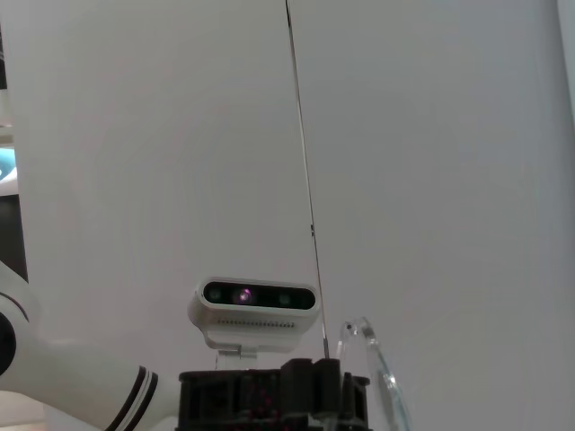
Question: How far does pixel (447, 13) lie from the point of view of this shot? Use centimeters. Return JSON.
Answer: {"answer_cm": 75}

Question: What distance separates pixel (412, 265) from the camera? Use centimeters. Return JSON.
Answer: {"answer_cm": 77}

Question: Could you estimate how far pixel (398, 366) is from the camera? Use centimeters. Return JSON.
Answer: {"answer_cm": 78}

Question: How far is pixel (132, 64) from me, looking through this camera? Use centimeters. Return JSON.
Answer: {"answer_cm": 75}

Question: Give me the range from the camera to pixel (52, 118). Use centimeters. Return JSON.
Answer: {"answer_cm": 76}

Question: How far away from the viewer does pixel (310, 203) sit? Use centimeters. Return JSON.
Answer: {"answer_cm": 77}

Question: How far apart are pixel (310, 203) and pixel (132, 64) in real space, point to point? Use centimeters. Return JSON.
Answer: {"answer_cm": 31}

